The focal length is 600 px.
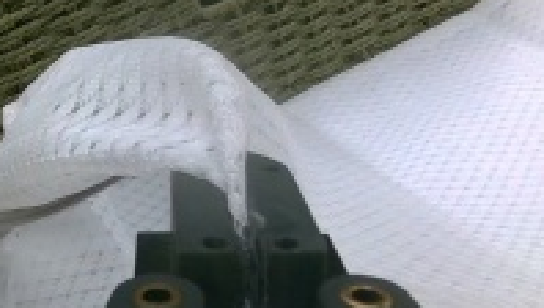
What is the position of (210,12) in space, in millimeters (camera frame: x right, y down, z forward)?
(-32, -70, 297)

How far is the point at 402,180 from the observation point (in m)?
0.298

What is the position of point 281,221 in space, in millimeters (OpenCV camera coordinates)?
(1, 10, 89)

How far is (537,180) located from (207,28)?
0.167 meters

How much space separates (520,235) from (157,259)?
215 mm

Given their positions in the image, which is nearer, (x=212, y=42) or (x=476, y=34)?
(x=212, y=42)

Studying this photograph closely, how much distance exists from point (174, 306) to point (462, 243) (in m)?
0.216

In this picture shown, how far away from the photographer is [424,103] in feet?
1.105

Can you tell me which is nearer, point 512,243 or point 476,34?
point 512,243

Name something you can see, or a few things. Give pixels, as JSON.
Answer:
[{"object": "pinched mesh", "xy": [141, 111]}]

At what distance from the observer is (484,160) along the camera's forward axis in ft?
0.986

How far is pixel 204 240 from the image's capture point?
0.281 ft

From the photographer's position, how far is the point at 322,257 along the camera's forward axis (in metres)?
0.082

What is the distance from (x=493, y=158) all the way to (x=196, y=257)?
24.6 centimetres

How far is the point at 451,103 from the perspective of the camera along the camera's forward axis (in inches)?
13.15

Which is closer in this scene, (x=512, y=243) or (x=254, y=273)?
(x=254, y=273)

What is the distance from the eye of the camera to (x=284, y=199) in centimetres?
9.7

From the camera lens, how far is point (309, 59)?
34.6 cm
